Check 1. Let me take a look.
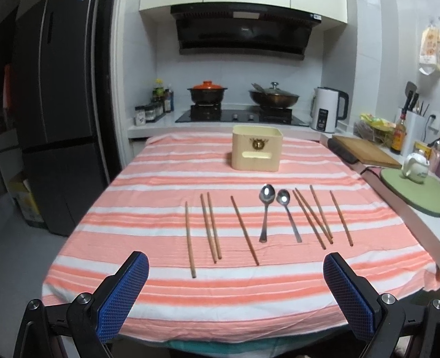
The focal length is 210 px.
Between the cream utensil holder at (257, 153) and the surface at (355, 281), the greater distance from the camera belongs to the cream utensil holder at (257, 153).
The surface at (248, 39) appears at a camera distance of 115.6 cm.
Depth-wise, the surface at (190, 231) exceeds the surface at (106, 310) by 36.1 cm.
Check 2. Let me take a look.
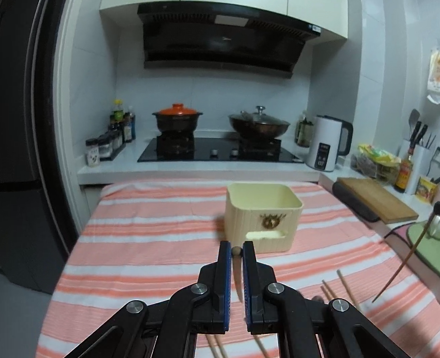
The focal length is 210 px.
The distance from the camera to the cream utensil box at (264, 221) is 41.7 cm.
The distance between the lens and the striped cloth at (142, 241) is 46.6 cm.
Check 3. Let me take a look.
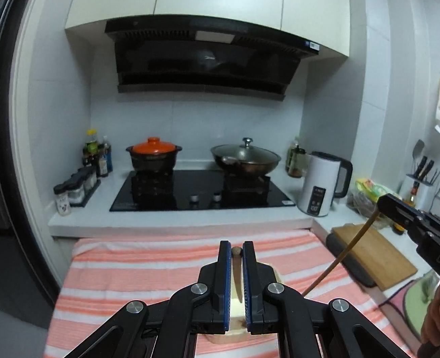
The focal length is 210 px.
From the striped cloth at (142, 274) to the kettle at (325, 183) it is 69.5 cm.
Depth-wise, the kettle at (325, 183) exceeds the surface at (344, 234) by 10.7 cm.
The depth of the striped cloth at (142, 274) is 50.3 cm.
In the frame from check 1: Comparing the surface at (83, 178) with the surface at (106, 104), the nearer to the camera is the surface at (106, 104).
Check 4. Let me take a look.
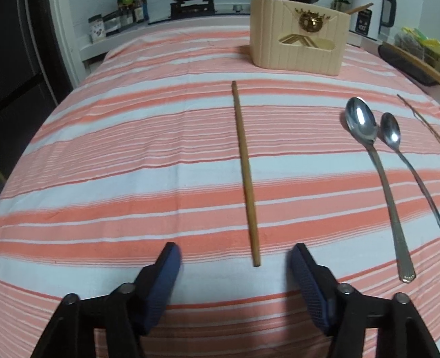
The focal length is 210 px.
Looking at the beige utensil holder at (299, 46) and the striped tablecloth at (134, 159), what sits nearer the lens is the striped tablecloth.
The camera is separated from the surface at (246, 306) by 9.6 cm.
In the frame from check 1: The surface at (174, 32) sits 125.6 cm from the camera.
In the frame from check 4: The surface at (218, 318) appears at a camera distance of 9.2 cm.
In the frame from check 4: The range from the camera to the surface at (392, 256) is 10.1 cm.
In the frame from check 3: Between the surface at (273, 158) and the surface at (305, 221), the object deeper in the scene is the surface at (273, 158).
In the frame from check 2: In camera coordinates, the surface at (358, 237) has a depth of 49.6 cm.
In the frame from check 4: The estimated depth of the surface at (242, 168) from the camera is 15.9 cm.
